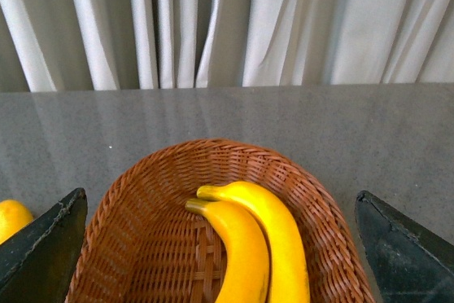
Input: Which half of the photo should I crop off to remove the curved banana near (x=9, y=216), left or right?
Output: left
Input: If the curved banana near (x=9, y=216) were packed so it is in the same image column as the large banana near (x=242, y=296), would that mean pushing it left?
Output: no
